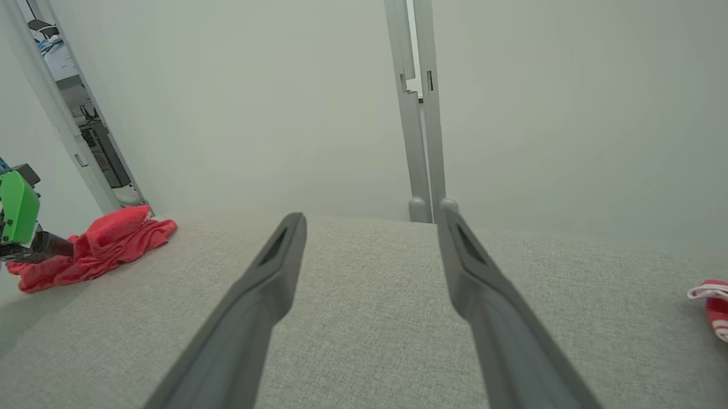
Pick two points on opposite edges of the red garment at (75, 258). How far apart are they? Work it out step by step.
True size ≈ 20.0 cm
Endpoints: (19, 287), (154, 220)
Apparent size = √((154 - 19)² + (287 - 220)²) = 151 px
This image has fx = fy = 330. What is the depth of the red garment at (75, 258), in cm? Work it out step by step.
Distance from the camera = focal length × true size / apparent size = 330 × 20.0 / 151 = 43.7 cm
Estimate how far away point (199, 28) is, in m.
0.763
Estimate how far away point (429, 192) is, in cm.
72.4
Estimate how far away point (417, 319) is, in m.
0.252
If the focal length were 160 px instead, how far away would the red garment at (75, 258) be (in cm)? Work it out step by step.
Distance from the camera = focal length × true size / apparent size = 160 × 20.0 / 151 = 21.2 cm
